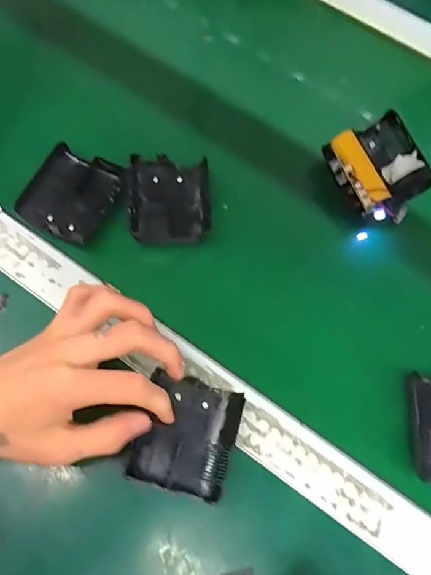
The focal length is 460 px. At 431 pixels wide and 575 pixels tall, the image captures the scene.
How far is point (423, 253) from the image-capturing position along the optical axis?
0.431 metres

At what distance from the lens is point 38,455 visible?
270 mm

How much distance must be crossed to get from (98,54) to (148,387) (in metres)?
0.357

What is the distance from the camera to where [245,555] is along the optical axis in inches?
12.51

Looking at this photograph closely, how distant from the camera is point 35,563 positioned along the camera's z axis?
29.5 cm

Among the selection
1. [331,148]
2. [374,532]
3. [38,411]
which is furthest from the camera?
[331,148]

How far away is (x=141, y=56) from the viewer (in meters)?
0.477

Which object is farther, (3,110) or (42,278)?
(3,110)

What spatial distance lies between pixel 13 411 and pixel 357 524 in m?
0.249

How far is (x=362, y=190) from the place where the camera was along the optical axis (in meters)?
0.414

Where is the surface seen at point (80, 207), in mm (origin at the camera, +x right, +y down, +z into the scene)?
(-118, -69, 393)

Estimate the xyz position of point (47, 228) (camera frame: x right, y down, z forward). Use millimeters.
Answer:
(-141, -49, 374)

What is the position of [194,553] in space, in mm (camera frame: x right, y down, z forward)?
(-15, 192, 316)

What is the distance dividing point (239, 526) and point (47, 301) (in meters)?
0.229

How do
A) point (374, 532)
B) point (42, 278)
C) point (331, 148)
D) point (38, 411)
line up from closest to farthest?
point (38, 411) < point (374, 532) < point (42, 278) < point (331, 148)

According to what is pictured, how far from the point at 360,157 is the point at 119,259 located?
0.228 m

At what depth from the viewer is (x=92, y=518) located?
1.026ft

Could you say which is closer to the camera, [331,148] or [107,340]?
[107,340]

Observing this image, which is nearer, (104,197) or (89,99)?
(104,197)

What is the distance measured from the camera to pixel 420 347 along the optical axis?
0.406 metres

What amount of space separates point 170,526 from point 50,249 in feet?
0.794

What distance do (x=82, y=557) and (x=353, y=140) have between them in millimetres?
398

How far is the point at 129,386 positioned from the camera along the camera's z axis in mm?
275
